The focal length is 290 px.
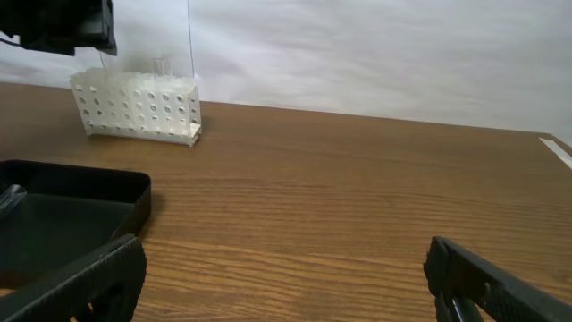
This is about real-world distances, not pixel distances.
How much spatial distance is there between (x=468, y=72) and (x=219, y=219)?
1.840 ft

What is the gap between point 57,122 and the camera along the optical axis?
1.639 feet

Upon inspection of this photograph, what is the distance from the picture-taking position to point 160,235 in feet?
1.032

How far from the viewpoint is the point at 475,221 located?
1.243 feet

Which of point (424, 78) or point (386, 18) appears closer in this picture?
point (386, 18)

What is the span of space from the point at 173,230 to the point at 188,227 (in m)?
0.015

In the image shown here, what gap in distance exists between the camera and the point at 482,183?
455 mm

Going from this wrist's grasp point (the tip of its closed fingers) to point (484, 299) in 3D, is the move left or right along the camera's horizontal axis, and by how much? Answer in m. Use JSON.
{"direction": "right", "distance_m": 0.049}

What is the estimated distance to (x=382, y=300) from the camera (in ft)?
0.895

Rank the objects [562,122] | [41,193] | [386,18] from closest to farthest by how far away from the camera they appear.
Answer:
[41,193]
[386,18]
[562,122]

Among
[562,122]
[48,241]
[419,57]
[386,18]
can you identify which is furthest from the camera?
[562,122]

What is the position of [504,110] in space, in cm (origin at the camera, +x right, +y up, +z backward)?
(47.0, 11.4, -62.0)

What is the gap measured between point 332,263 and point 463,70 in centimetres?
50.2

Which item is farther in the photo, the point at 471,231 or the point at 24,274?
the point at 471,231

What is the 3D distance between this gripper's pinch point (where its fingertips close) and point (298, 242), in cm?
23.2

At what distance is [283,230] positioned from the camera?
33.7 centimetres

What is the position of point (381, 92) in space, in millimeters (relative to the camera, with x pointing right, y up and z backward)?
(201, 148, -608)

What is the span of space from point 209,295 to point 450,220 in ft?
1.011

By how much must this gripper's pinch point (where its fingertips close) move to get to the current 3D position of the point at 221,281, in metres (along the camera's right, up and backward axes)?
(-0.060, -0.080, -0.176)

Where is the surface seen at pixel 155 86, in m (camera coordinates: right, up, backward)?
(-0.191, 0.115, -0.433)

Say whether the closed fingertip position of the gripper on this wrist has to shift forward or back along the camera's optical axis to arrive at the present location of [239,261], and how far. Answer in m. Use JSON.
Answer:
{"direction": "forward", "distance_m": 0.197}

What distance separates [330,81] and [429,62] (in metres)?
0.195

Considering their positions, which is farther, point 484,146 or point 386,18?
point 484,146

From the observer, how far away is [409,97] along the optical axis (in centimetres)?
61.2

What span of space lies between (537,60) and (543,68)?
0.025 meters

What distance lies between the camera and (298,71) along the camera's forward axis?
1.936ft

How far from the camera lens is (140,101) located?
434 mm
